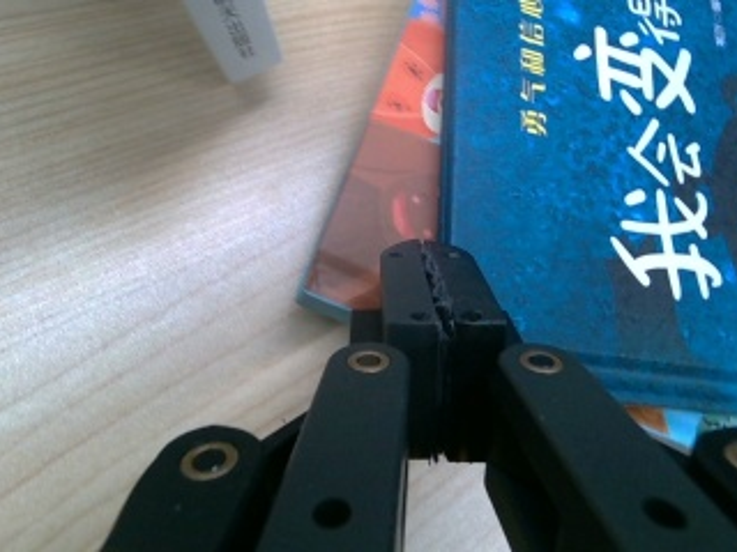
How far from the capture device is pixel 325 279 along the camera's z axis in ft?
0.359

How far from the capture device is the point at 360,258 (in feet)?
0.370

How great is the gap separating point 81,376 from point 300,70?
99 millimetres

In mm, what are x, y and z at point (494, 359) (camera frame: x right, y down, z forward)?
(20, 13, 78)

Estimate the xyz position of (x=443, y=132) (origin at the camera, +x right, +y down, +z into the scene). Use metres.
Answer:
(0.019, -0.037, 0.127)

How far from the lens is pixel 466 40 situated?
0.438 feet

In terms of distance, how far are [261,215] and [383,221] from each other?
35 mm

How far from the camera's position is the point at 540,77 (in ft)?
0.444

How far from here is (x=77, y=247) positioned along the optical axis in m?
0.116

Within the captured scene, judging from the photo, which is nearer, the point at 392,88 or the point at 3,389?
the point at 3,389

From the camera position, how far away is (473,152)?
12.2 centimetres

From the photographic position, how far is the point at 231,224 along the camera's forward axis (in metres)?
0.127

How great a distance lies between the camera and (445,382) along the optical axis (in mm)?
80

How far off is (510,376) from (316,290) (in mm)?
50

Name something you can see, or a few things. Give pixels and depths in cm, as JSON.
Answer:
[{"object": "blue picture book", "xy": [622, 173], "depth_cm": 13.5}]

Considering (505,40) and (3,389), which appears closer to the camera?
(3,389)

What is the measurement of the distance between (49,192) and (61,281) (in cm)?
2.2
